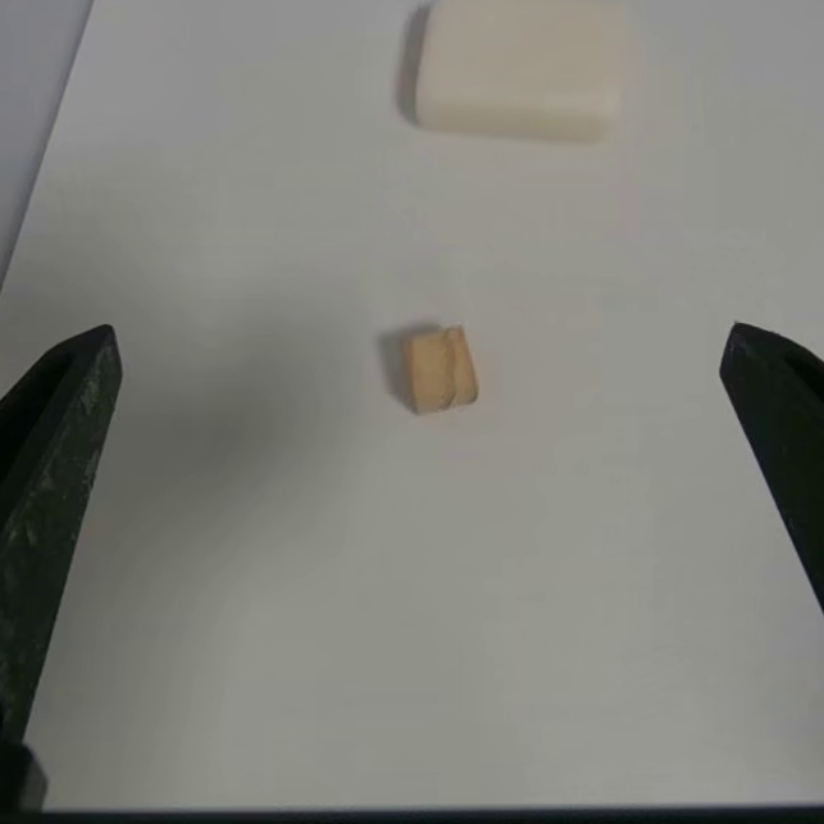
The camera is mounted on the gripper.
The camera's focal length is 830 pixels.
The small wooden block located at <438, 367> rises 2.5 cm from the work surface.
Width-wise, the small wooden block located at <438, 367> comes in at 2.4 cm.
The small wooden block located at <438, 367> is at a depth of 31.2 cm.
